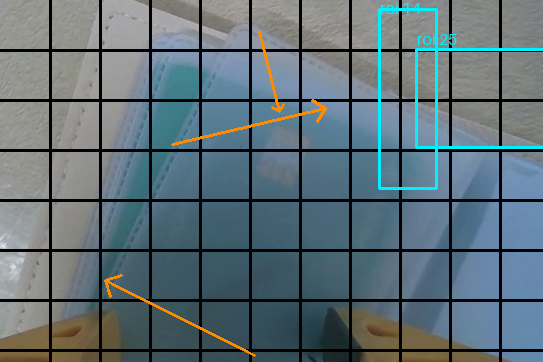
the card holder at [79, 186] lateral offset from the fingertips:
Left 3.4 centimeters
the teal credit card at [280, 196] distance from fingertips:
3.1 centimeters
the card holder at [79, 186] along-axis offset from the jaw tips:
2.1 centimeters
